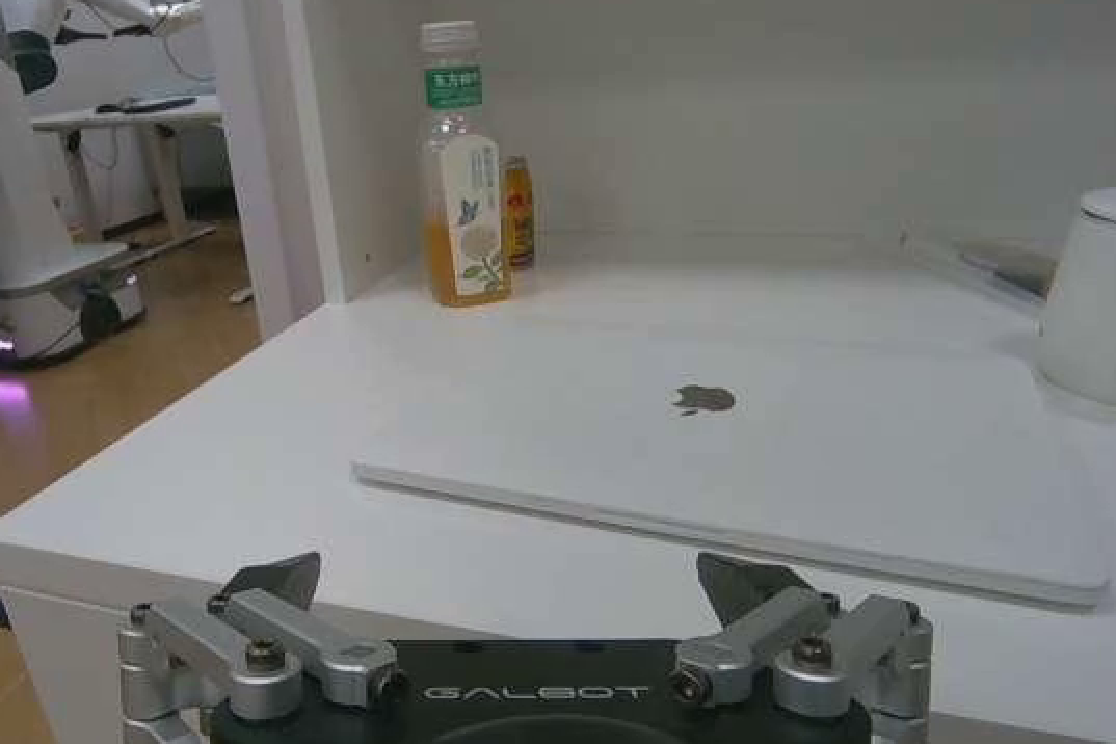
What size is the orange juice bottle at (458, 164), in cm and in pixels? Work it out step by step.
Real size ≈ 19.9 cm
Opposite edges: (445, 24), (471, 304)
Apparent size = √((471 - 445)² + (304 - 24)²) = 281 px
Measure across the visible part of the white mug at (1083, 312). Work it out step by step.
Real size ≈ 10.1 cm
Opposite edges: (1083, 198), (1083, 395)
Apparent size = 395 - 198 = 197 px
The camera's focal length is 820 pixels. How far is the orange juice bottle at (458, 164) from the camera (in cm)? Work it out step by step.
Distance = focal length · real size / apparent size = 820 · 19.9 / 281 = 58.1 cm
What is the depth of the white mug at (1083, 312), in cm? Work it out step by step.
Distance = focal length · real size / apparent size = 820 · 10.1 / 197 = 42.0 cm
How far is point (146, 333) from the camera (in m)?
3.01
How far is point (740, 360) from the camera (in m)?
0.47
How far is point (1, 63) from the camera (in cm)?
251.2
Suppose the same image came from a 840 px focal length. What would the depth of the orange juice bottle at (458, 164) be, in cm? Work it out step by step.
Distance = focal length · real size / apparent size = 840 · 19.9 / 281 = 59.5 cm
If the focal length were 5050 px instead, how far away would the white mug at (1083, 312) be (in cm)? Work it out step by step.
Distance = focal length · real size / apparent size = 5050 · 10.1 / 197 = 258.9 cm
